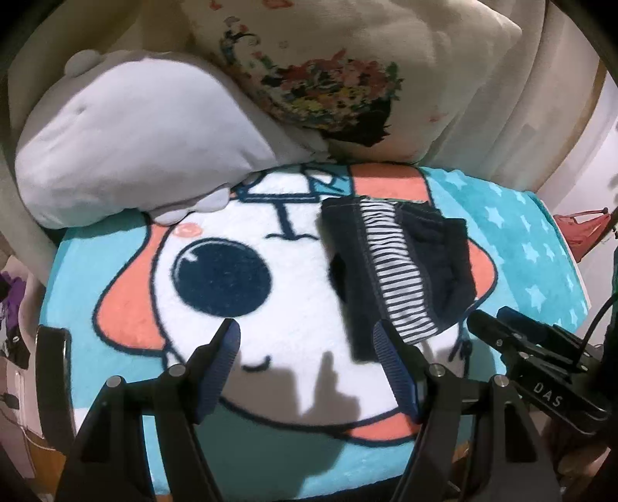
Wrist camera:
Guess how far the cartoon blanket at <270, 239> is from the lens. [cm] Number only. 24.8
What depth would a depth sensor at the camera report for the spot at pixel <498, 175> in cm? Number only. 41.4
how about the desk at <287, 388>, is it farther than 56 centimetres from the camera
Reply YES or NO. not in frame
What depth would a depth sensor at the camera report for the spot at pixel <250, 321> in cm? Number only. 19.9
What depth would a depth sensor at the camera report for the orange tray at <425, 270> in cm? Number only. not in view
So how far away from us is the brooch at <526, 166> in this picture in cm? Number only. not found
